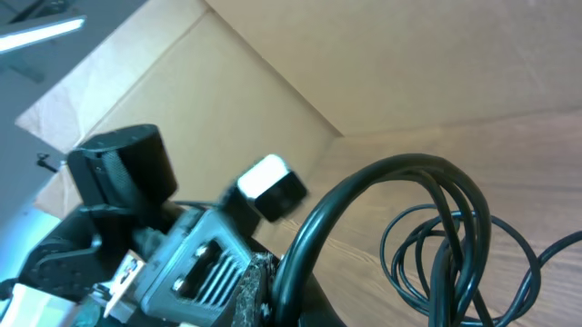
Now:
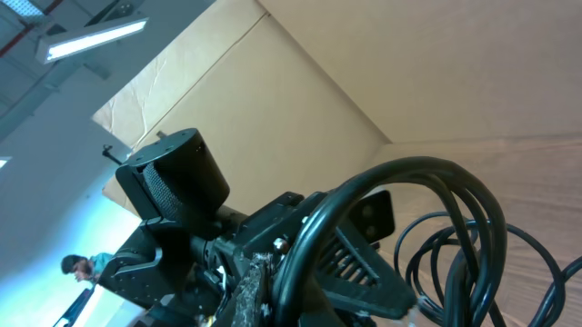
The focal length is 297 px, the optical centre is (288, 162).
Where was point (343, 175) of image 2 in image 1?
[297, 171]
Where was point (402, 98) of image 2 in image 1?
[347, 91]
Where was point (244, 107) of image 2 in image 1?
[191, 106]
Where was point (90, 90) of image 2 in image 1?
[21, 95]
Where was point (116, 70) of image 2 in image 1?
[52, 72]
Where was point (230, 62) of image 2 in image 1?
[174, 59]
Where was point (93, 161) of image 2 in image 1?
[25, 173]
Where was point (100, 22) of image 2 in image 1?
[28, 19]
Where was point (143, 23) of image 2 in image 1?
[80, 21]
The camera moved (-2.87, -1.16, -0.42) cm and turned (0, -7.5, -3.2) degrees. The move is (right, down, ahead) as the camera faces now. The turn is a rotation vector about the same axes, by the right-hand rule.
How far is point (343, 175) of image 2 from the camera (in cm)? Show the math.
In image 1: (297, 171)
Lens distortion: small
With the camera's turn undone = (297, 171) rotated by (0, 7.5, 3.2) degrees = (336, 173)
Disparity in x = 336 - 343 = -7 px, too small to triangulate
Estimated depth: about 111.7 cm
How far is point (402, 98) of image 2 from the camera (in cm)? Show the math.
In image 1: (347, 91)
Lens distortion: small
With the camera's turn undone = (347, 91) rotated by (0, 7.5, 3.2) degrees = (393, 93)
Disparity in x = 393 - 402 = -9 px, too small to triangulate
Estimated depth: about 84.4 cm
